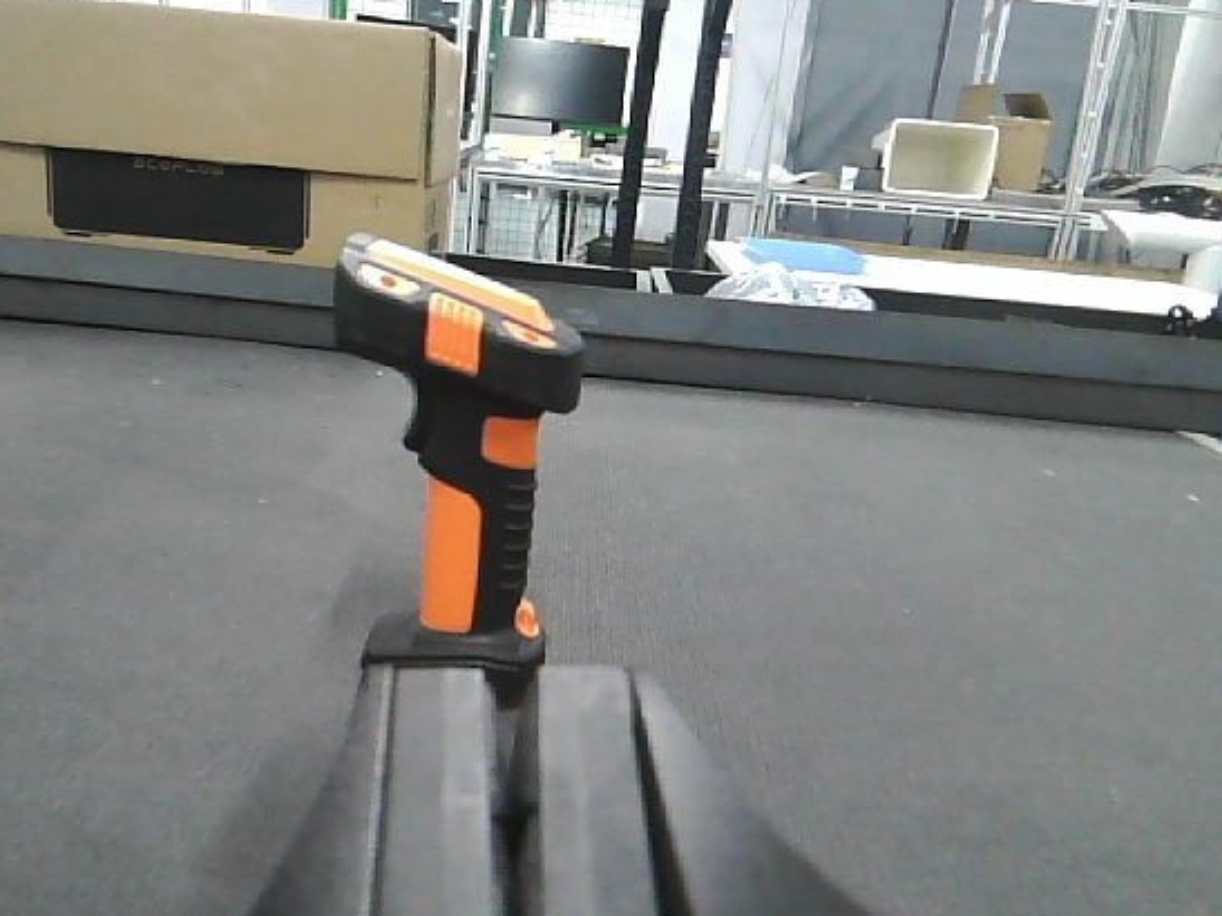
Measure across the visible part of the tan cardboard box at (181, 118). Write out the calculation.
True size ≈ 21.1 cm
Endpoints: (170, 246), (191, 10)
Apparent size = √((191 − 170)² + (246 − 10)²) = 237 px
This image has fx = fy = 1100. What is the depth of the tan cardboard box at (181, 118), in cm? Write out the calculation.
Depth = focal length × true size ÷ apparent size = 1100 × 21.1 ÷ 237 = 97.9 cm
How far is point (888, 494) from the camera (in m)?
0.760
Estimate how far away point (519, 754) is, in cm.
9.9
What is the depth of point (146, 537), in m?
0.600
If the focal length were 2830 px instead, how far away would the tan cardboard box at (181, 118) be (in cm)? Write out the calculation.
Depth = focal length × true size ÷ apparent size = 2830 × 21.1 ÷ 237 = 252.0 cm
